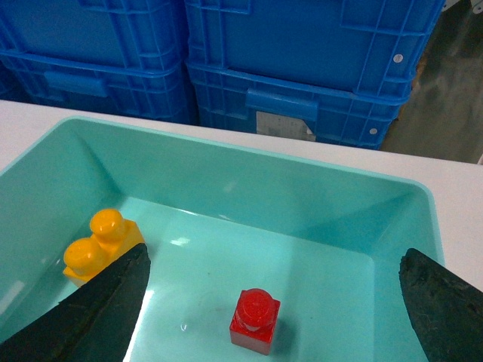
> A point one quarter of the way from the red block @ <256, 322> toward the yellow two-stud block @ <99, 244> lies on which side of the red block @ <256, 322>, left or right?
left
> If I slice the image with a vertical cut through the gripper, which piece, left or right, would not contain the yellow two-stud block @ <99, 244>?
right
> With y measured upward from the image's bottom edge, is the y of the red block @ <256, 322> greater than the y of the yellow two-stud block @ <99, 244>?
no
